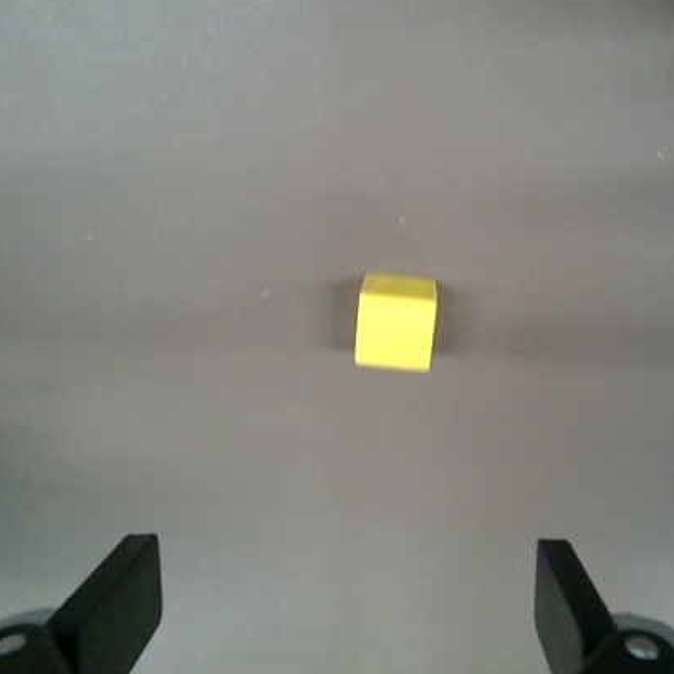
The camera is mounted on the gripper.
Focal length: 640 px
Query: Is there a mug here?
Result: No, there isn't.
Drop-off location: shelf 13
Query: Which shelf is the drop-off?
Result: Shelf 13.
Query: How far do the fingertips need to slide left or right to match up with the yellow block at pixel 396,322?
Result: right: 1.3 cm
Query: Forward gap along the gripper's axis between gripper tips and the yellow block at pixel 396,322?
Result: 26.0 cm
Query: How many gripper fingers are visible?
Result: Two gripper fingers are visible.
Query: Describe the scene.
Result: A yellow block sits on a plain grey surface, with soft shadows on either side of it. Two black gripper fingers reach in from the bottom corners. Nothing is held between them.
